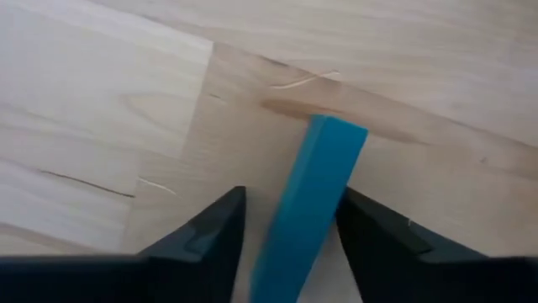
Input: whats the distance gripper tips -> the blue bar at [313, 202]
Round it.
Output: 2 cm.
